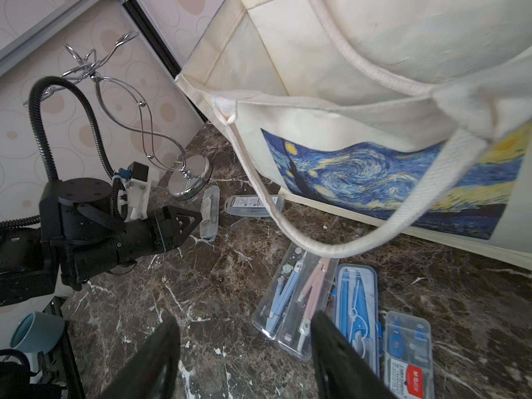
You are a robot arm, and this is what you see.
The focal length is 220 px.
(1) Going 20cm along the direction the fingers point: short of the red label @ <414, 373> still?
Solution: nope
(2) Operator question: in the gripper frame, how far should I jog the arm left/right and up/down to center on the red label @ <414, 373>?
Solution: right by 17cm and down by 16cm
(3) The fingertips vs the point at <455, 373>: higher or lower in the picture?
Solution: higher
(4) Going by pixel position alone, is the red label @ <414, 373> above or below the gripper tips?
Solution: below
